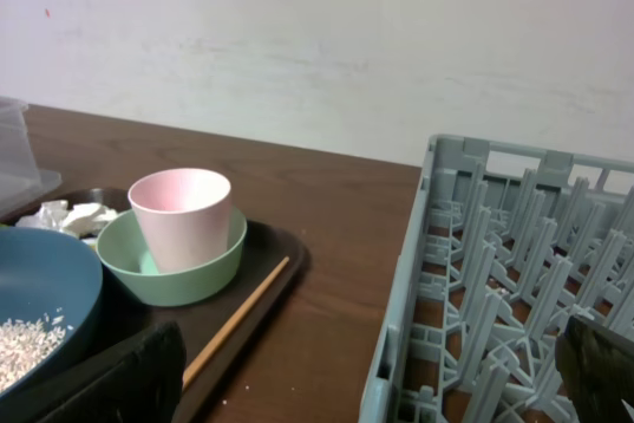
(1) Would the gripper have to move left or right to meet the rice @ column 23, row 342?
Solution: My answer: left.
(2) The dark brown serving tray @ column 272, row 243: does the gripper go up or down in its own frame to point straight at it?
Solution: The gripper should go down.
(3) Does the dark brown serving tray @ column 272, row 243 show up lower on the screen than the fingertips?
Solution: No.
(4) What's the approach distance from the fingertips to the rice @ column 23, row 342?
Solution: About 0.130 m, forward only.
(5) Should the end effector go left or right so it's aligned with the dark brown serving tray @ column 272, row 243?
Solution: Should be left.
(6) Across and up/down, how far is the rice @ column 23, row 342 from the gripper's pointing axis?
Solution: It's 0.240 m to the left and 0.122 m down in the gripper's frame.
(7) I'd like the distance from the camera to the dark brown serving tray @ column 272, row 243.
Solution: Looks like 0.400 m.
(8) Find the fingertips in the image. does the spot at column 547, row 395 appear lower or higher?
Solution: The spot at column 547, row 395 is lower in the image.
